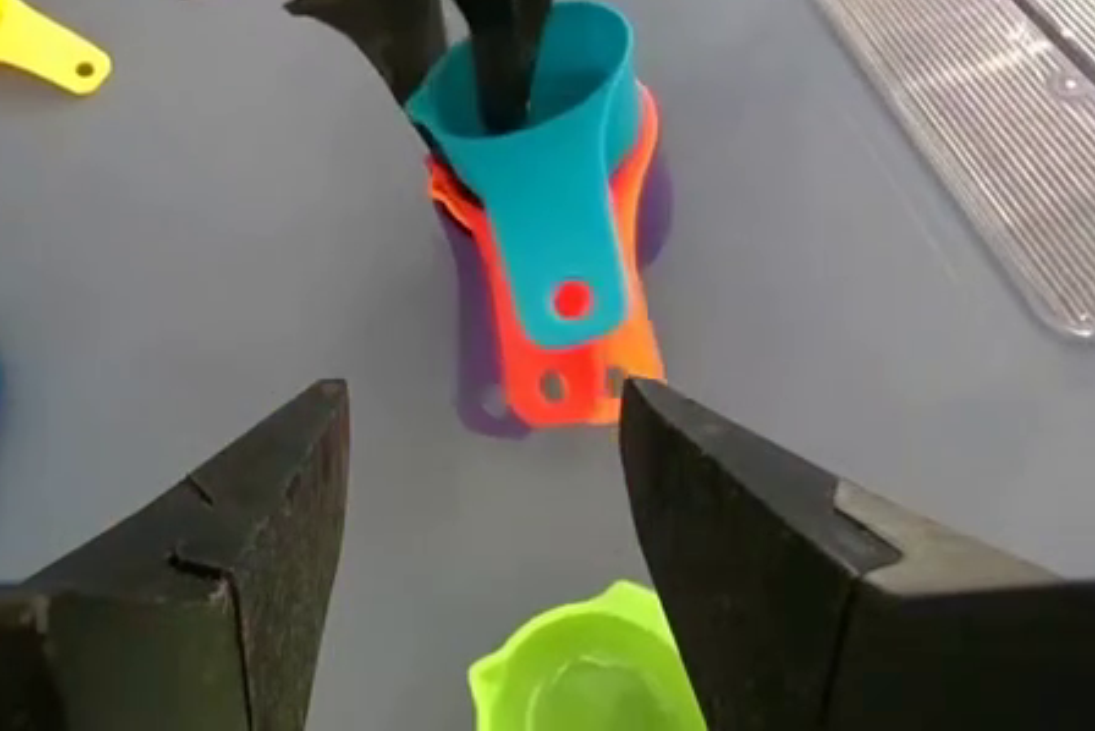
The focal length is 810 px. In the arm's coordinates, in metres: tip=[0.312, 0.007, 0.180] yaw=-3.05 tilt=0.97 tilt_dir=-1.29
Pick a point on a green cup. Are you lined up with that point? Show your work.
Green cup: at (582, 673)
Going straight down, the gripper lands at: (602, 644)
Gap right in the picture ≈ -0.008 m
Gap up in the picture ≈ -0.005 m
Picture right, in the arm's axes = (cos(yaw), sin(yaw)) = (cos(-3.05), sin(-3.05)) = (-0.996, -0.091)
Picture up, in the arm's axes = (-sin(yaw), cos(yaw)) = (0.091, -0.996)
Move = gap right × picture right + gap up × picture up = -0.008 × (-0.996, -0.091) + (-0.005) × (0.091, -0.996) = (0.008, 0.006) m
Goal = tip + move = (0.312, 0.007) + (0.008, 0.006) = (0.320, 0.013) m
Distance to move = √(0.008² + 0.006²) = 0.010 m
Lined up (within 0.02 m)? 0.010 < 0.02, so yes
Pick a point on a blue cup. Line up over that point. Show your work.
Blue cup: at (534, 169)
Going straight down, the gripper lands at: (602, 644)
Gap right in the picture ≈ -0.001 m
Gap up in the picture ≈ 0.119 m
Picture right, in the arm's axes = (cos(yaw), sin(yaw)) = (cos(-3.05), sin(-3.05)) = (-0.996, -0.091)
Picture up, in the arm's axes = (-sin(yaw), cos(yaw)) = (0.091, -0.996)
Move = gap right × picture right + gap up × picture up = -0.001 × (-0.996, -0.091) + 0.119 × (0.091, -0.996) = (0.012, -0.118) m
Goal = tip + move = (0.312, 0.007) + (0.012, -0.118) = (0.324, -0.111) m
Distance to move = √(0.012² + (-0.118)²) = 0.119 m
Lined up already (within 0.02 m)? 0.119 ≥ 0.02, so no
